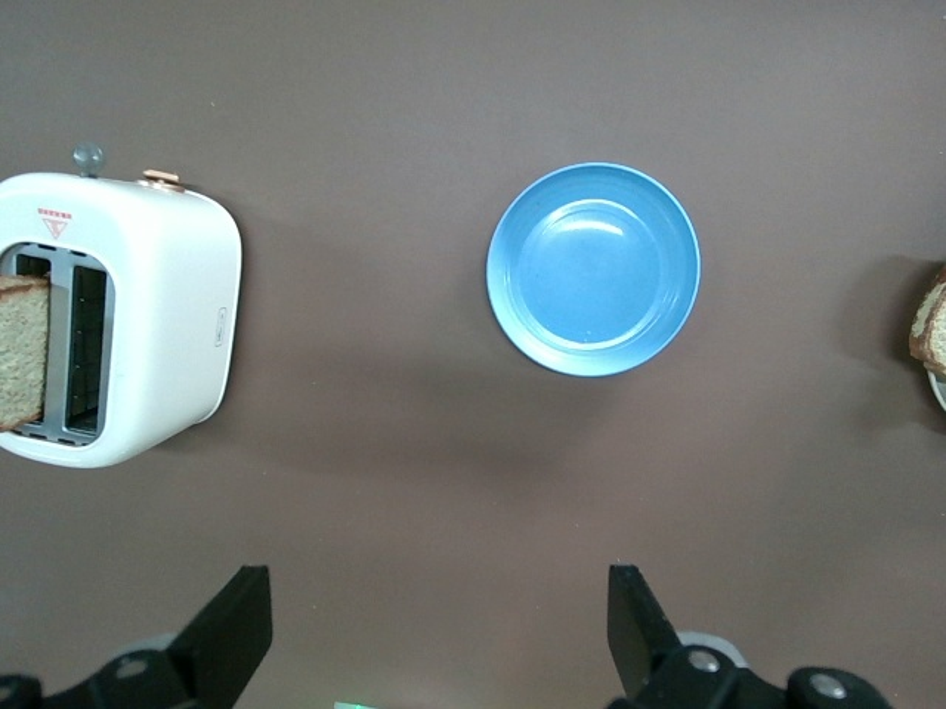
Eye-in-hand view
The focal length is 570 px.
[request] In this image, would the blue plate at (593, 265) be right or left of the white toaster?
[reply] right
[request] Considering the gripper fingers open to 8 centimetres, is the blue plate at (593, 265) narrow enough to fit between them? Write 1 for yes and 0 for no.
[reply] 0
